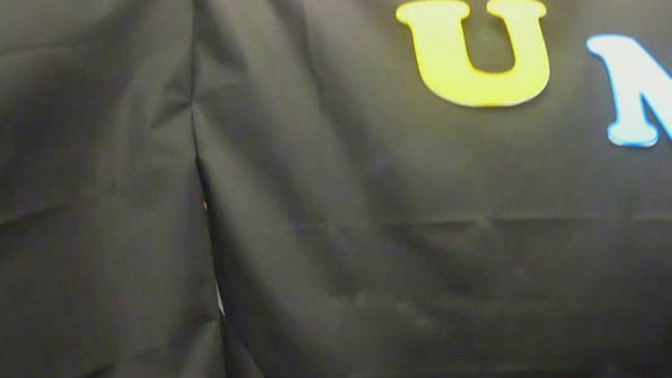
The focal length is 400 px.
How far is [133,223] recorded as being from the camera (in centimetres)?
71.5

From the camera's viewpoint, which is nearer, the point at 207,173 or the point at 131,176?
the point at 131,176

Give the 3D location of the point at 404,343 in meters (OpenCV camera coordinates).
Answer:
(0.158, 0.395, 0.839)

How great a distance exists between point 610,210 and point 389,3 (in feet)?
2.325

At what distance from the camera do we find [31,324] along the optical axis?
518 millimetres

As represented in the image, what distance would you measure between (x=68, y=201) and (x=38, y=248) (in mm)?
111

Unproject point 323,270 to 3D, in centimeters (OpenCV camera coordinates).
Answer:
(-2.8, 20.4, 86.4)

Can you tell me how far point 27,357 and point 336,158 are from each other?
758 millimetres

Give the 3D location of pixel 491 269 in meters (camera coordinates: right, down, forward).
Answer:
(0.332, 0.182, 0.799)

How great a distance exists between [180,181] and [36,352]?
48.3 centimetres

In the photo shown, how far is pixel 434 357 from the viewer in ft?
2.706

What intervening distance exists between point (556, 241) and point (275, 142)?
639 millimetres

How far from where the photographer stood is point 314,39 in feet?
2.856

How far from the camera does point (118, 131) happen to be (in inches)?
28.53

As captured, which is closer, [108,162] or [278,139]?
[108,162]

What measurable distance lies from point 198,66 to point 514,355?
1.049m

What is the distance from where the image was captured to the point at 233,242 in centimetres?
85.0

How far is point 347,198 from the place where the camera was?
2.838 feet

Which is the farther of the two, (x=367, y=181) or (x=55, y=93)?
(x=367, y=181)

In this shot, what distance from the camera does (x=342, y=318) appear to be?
857mm

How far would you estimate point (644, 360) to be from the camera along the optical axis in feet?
2.147
